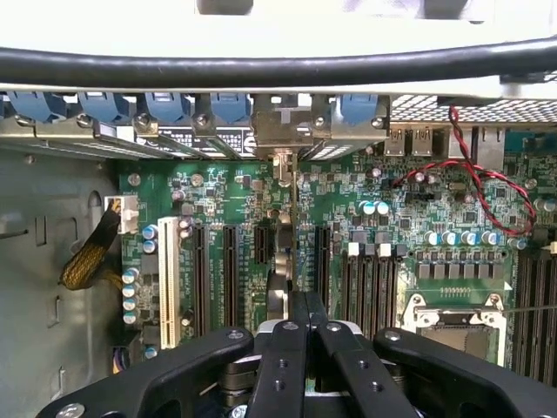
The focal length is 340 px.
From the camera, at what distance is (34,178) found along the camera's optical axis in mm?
157

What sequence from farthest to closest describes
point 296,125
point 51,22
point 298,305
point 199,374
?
point 298,305 → point 296,125 → point 199,374 → point 51,22

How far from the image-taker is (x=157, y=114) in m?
0.11

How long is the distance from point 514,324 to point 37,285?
299mm

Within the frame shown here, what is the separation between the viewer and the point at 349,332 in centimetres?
11.2

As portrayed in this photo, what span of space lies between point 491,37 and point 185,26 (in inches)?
2.73

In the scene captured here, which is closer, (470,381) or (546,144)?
(470,381)

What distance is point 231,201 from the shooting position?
231mm

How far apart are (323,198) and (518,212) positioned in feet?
0.45

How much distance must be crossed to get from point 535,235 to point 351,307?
5.30 inches

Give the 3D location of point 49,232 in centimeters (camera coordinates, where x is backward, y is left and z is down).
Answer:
(-16.9, 11.4, 1.0)

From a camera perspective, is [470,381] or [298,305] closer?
[470,381]

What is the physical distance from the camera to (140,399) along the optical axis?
0.07 metres

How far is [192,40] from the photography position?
7.5cm

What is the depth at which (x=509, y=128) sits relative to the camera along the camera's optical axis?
20.4 cm

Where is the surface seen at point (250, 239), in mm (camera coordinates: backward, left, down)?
(-233, 19, 18)

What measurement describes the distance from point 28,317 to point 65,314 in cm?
2.9

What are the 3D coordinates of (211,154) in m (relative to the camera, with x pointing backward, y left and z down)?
(-0.211, 0.041, -0.036)

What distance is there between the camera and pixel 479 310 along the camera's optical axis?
235mm

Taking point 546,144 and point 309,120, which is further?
point 546,144

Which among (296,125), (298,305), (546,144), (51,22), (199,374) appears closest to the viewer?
(51,22)

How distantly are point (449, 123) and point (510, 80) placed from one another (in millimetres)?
124

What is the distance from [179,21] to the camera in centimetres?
7.4
